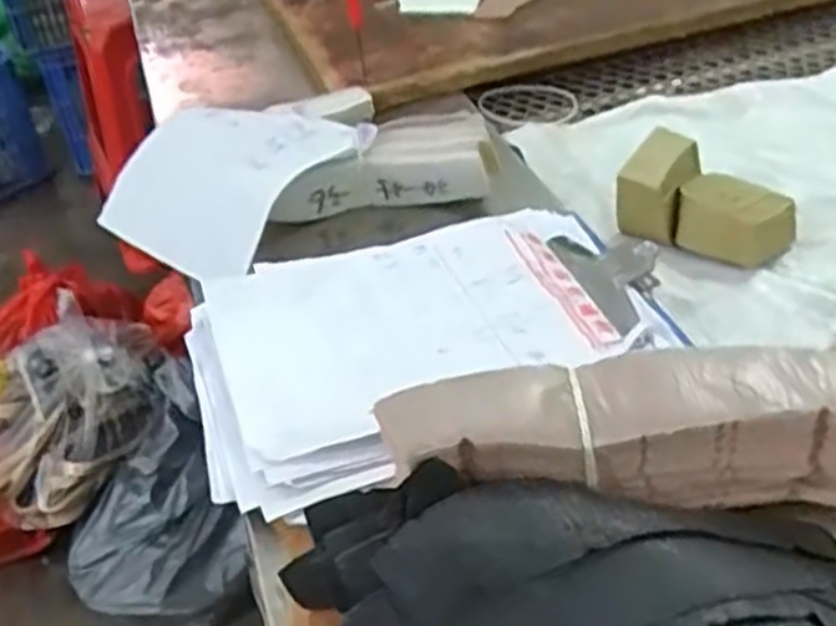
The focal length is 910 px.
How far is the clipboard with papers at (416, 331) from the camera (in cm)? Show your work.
Opposite edges: (203, 414), (655, 258)
Real size: about 25.1 cm
Size in the image = sqrt((655 - 203)^2 + (414 - 258)^2) = 478 px
Distance = focal length * real size / size in the image = 910 * 25.1 / 478 = 47.8 cm
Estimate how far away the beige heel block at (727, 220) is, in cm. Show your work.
Opposite edges: (676, 220), (796, 220)
Real size: about 7.0 cm
Size in the image = 796 - 676 = 120 px
Distance = focal length * real size / size in the image = 910 * 7.0 / 120 = 53.1 cm
